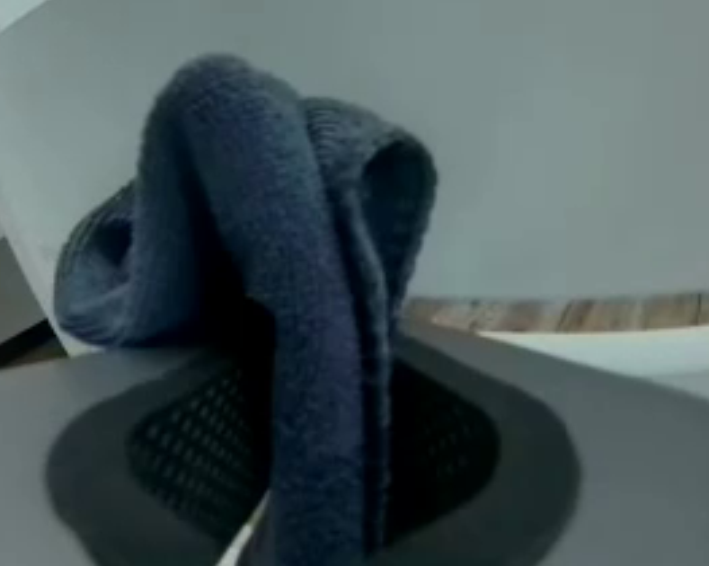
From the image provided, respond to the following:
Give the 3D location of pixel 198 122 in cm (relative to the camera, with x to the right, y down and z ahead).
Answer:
(-2.3, -2.2, 5.3)

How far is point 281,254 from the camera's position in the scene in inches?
2.37

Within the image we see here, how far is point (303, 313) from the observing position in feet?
0.208

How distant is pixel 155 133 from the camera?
5.6 centimetres

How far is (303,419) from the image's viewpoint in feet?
0.231

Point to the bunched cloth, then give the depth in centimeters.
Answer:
(287, 241), 5.9 centimeters

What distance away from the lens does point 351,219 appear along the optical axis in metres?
0.060

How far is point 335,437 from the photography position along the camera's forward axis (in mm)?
72

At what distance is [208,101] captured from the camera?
0.171 feet

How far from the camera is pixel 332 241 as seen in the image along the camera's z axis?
6.2 cm
